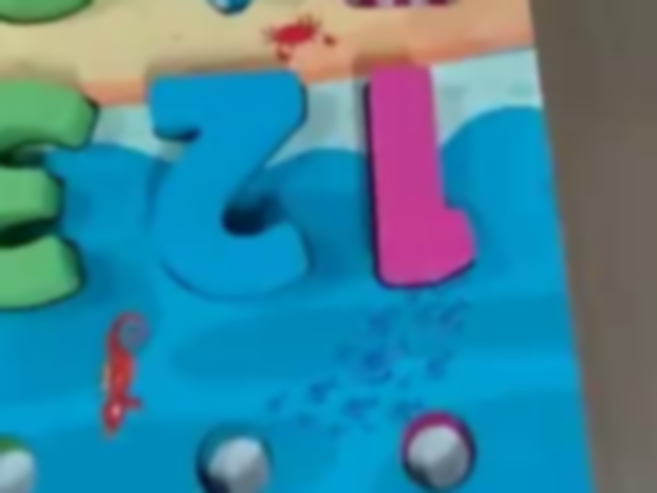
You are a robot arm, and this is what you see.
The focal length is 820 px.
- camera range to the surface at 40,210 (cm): 14.4
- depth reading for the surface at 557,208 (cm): 15.0
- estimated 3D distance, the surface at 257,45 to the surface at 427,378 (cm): 6.8
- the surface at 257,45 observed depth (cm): 15.2
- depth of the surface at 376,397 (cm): 14.1
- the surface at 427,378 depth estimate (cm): 14.2
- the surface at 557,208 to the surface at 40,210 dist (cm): 9.3
